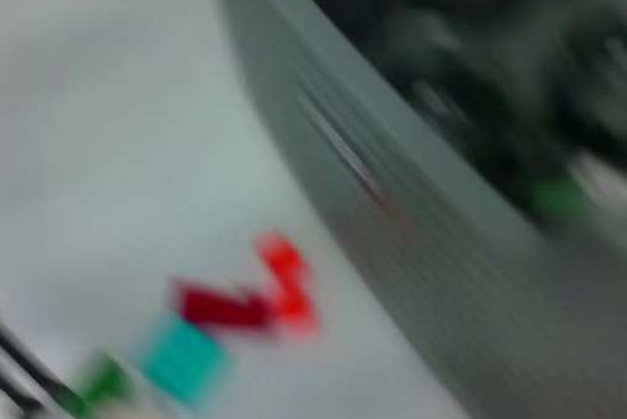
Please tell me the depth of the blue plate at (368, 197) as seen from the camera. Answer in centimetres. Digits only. Blue plate not found
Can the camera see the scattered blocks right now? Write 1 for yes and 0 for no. 1
